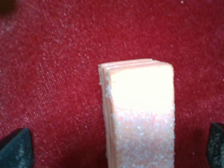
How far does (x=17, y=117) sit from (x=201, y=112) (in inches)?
4.00

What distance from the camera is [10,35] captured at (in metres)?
0.111

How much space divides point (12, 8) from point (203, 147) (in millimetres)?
129

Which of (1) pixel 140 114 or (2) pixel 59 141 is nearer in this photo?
(1) pixel 140 114

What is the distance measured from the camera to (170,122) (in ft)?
0.338

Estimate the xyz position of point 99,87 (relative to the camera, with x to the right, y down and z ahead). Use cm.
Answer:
(-0.7, 0.2, 12.3)

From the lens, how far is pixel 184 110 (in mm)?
134

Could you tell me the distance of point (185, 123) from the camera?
0.444ft

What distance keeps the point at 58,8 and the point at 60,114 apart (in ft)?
0.175

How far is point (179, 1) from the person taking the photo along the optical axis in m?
0.122

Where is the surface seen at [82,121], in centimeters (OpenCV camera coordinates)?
(-1.6, 2.0, 12.4)

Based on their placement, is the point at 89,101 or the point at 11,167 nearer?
the point at 11,167

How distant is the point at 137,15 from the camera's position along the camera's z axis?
0.119 meters

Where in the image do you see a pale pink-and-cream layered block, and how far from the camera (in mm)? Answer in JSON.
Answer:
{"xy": [136, 117], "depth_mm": 99}

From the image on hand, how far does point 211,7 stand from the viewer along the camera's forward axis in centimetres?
12.5

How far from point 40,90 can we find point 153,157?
0.064 metres

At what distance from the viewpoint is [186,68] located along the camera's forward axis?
12.9 cm
